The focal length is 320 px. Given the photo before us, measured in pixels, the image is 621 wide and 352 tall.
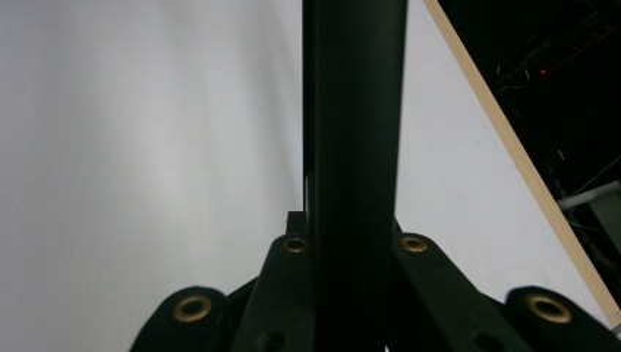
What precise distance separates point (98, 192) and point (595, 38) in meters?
2.07

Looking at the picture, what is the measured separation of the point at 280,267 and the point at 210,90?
199mm

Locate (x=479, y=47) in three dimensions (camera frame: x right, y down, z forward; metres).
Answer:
(0.790, -0.597, 1.463)

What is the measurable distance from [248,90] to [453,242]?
217mm

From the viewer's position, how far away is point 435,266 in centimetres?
6.7

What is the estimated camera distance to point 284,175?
23.1cm

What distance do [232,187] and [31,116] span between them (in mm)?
115

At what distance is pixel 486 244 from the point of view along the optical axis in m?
0.30

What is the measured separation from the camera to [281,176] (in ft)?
0.75

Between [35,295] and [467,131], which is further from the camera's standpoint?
[467,131]

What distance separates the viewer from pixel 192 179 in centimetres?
19.8

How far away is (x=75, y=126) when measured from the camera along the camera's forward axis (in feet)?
0.59

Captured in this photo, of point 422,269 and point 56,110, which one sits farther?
point 56,110

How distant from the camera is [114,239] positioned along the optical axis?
0.16 meters

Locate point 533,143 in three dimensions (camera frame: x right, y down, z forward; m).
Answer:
(1.227, -0.183, 1.724)

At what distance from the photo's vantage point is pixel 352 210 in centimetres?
5.1

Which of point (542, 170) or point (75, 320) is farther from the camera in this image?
point (542, 170)

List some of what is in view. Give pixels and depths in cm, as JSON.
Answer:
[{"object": "black rod", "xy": [353, 147], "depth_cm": 4.8}]
